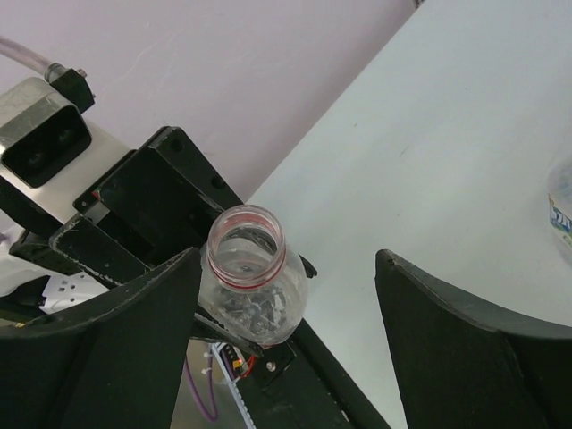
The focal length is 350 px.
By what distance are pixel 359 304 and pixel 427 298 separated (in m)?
0.426

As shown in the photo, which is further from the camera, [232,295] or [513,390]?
[232,295]

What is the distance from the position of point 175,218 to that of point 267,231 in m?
0.114

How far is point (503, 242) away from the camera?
1.397 feet

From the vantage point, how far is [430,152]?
55.4 centimetres

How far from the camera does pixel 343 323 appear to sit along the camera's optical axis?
50.0 cm

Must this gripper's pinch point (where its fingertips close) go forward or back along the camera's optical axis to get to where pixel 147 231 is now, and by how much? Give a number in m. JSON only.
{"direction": "forward", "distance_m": 0.068}

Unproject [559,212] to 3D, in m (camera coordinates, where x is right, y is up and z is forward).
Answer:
(0.230, 0.004, 0.294)

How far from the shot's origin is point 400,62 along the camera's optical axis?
0.704 m

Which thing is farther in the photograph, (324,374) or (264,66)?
(264,66)

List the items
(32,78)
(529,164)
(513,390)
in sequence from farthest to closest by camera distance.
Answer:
(529,164) → (32,78) → (513,390)

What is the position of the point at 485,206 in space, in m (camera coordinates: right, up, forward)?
(0.260, 0.014, 0.461)

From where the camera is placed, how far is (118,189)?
20.2 cm

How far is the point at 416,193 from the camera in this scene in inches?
21.00

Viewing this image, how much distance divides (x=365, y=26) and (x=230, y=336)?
79.7cm

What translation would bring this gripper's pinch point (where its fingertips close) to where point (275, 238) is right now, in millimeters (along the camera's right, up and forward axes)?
(-4, 8, -14)

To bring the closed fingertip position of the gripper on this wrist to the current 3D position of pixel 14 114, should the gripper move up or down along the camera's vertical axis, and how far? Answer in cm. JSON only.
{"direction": "up", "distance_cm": 6.3}

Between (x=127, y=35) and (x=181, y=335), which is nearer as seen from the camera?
(x=181, y=335)

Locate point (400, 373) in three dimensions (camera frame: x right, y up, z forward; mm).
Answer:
(37, -52, 115)

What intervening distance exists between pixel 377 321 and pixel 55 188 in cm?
40.6

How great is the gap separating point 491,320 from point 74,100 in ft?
0.662

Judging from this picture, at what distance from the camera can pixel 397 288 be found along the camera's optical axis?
0.118 m

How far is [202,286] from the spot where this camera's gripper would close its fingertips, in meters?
0.050

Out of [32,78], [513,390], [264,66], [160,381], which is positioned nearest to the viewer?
[513,390]

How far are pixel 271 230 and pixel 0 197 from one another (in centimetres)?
20.8

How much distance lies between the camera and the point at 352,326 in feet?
1.606

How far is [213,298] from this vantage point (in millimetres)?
172
